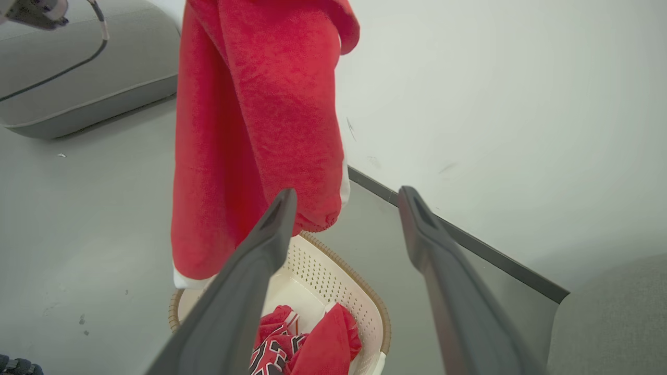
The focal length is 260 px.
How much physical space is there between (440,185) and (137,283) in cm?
68.3

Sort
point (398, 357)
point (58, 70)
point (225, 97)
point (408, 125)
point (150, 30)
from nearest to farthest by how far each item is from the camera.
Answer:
point (225, 97) < point (398, 357) < point (408, 125) < point (58, 70) < point (150, 30)

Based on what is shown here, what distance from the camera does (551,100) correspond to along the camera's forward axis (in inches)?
14.47

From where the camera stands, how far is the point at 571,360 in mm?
333

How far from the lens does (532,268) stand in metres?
0.519

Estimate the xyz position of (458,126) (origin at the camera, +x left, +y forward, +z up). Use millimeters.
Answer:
(-231, 484, 111)

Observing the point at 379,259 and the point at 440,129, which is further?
the point at 379,259

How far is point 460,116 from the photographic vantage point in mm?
471

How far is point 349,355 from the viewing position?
40.4 centimetres

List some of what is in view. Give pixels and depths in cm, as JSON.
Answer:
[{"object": "basket", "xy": [334, 270], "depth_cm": 44.5}, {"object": "jersey", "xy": [292, 349], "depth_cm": 38.3}, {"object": "hanging garment", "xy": [250, 130], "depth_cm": 15.1}]

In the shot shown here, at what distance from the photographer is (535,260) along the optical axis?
50.4cm

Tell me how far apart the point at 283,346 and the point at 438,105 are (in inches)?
19.37

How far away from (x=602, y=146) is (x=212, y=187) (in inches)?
19.43

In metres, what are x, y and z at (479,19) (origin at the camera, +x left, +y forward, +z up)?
(-0.215, 0.380, 0.251)

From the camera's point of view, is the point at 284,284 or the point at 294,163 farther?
the point at 284,284

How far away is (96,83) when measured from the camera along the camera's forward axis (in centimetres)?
74.5

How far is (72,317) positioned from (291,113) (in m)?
0.638

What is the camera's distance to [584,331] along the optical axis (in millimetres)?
349
